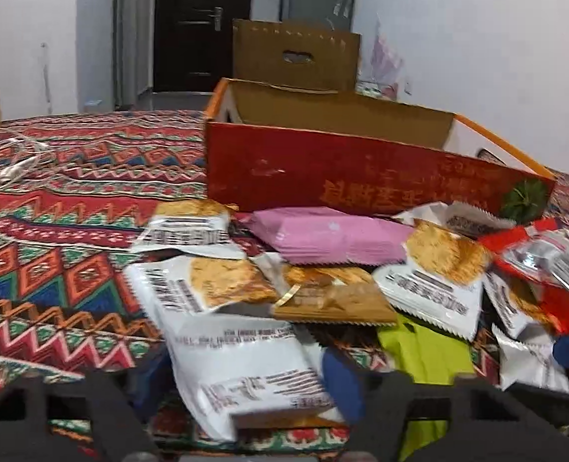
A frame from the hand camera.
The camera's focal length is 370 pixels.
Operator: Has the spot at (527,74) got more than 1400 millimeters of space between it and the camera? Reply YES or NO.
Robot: NO
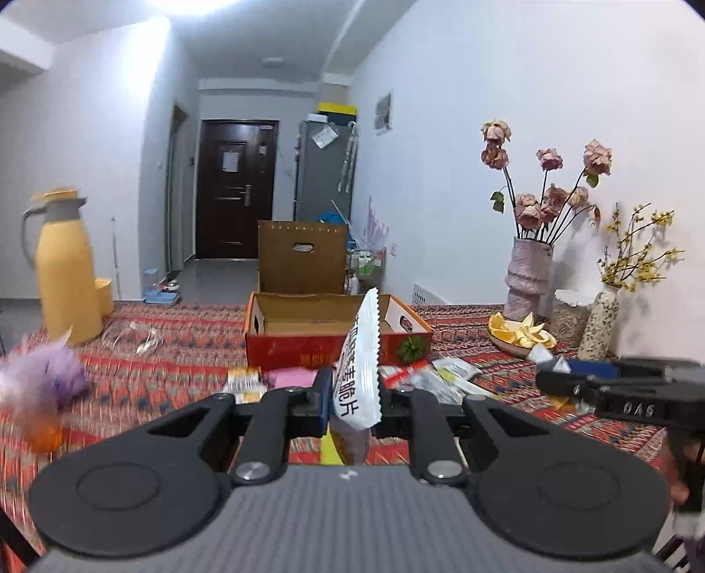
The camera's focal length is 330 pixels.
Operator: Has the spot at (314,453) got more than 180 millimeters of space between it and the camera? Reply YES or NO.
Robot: YES
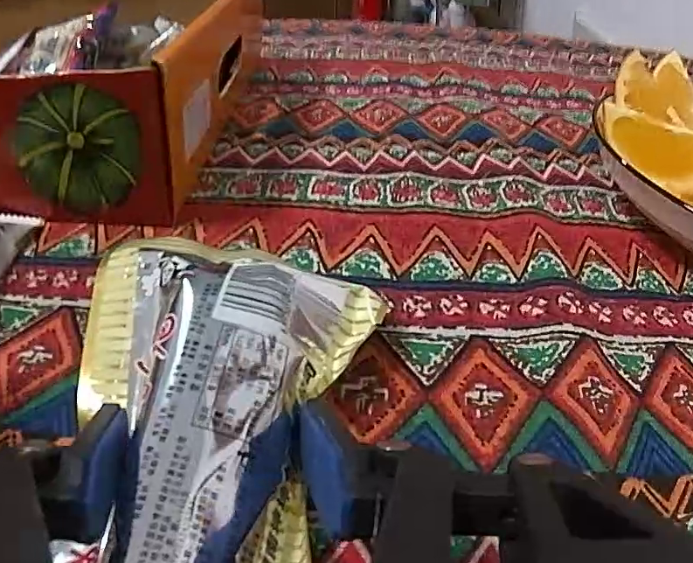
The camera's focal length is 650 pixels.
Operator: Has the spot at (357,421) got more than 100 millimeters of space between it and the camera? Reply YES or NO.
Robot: YES
